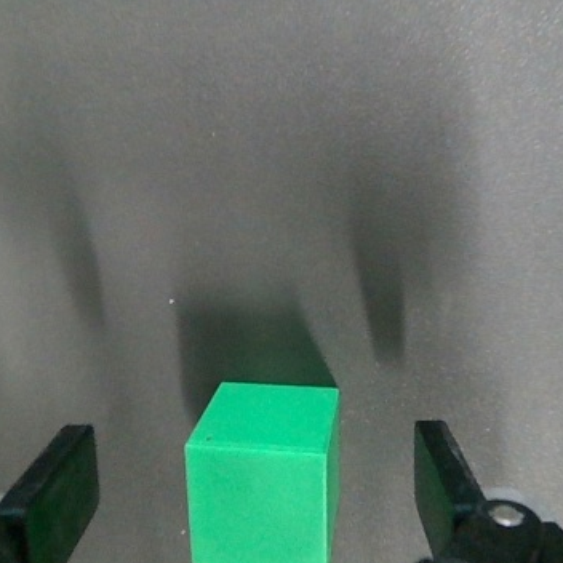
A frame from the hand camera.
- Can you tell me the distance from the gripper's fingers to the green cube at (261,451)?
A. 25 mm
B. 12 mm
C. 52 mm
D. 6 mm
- A
